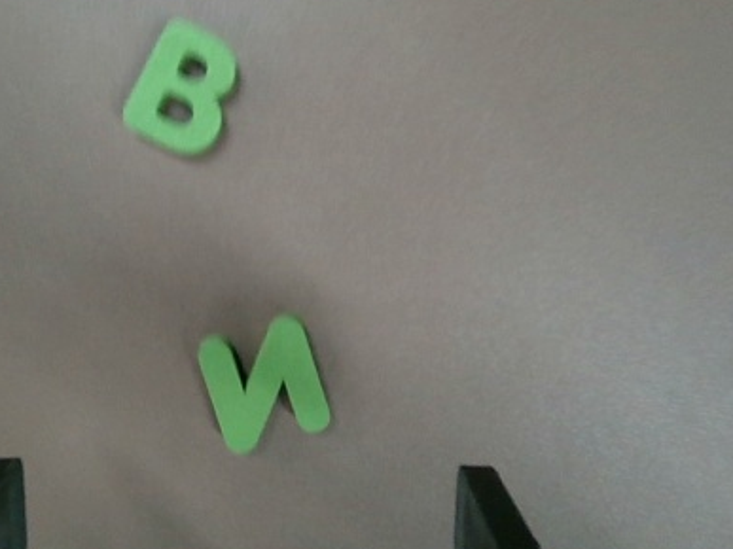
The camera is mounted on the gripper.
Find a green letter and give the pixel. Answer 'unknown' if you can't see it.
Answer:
x=266, y=389
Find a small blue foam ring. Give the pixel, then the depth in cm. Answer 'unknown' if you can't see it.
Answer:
unknown
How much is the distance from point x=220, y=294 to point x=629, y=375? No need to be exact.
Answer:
Approx. 12 centimeters
